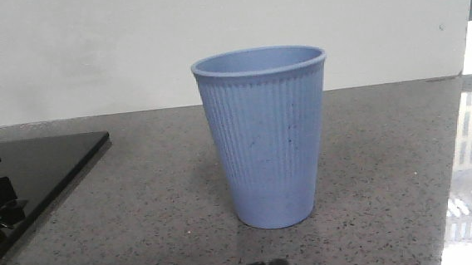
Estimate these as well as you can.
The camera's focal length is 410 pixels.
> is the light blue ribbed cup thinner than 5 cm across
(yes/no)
No
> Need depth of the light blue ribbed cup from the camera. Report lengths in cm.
22.0 cm
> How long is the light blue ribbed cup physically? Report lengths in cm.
12.2 cm
